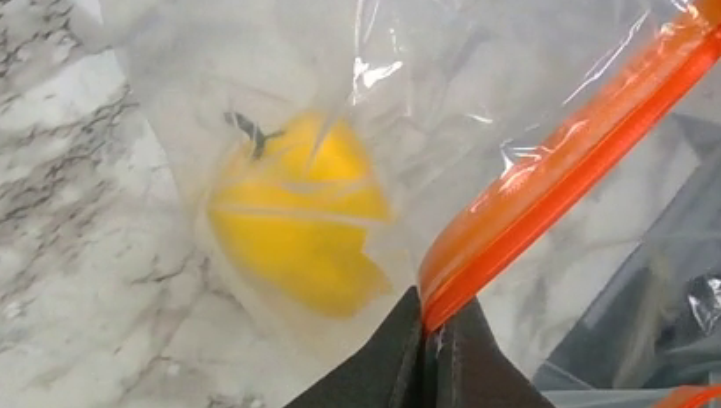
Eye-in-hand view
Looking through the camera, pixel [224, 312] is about 16 inches away.
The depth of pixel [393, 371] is 4 inches.
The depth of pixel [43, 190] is 15 inches.
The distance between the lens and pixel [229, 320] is 16 inches.
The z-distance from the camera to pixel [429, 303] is 5 inches.
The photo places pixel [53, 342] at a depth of 14 inches.
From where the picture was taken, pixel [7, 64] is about 15 inches away.
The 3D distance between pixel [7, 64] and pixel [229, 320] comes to 6 inches.
